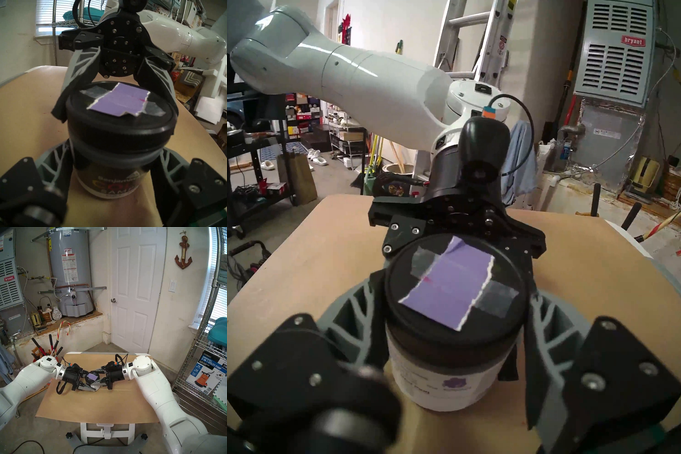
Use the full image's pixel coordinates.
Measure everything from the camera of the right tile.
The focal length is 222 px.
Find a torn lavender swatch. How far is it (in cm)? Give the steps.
Pixel: (447, 288)
Edge pixels: (427, 269), (479, 297)
Apparent size = sqrt((479 - 427)**2 + (297 - 269)**2) = 59 px
Real size ~ 2.8 cm
Depth = focal length * real size / apparent size = 222 * 2.8 / 59 = 10.5 cm
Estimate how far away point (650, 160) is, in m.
1.017
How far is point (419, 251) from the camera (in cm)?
11.5
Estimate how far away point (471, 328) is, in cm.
8.7
